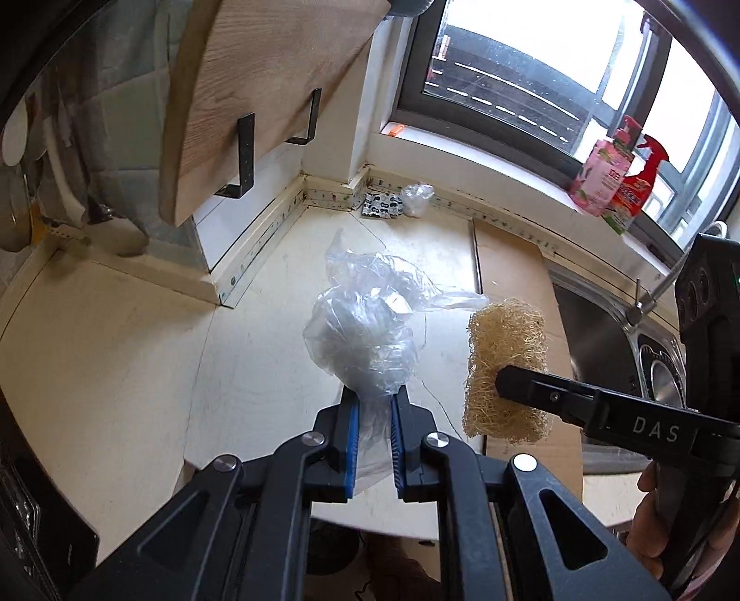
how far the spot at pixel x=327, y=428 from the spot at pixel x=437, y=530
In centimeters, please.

22.2 centimeters

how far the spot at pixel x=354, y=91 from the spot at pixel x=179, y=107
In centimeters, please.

30.3 centimeters

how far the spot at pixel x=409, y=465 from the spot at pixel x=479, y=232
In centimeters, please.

48.4 centimeters

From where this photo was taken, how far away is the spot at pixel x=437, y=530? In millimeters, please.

208 millimeters

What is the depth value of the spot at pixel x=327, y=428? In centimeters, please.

8.6 centimeters

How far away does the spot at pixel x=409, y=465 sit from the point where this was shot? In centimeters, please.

7.0 centimeters

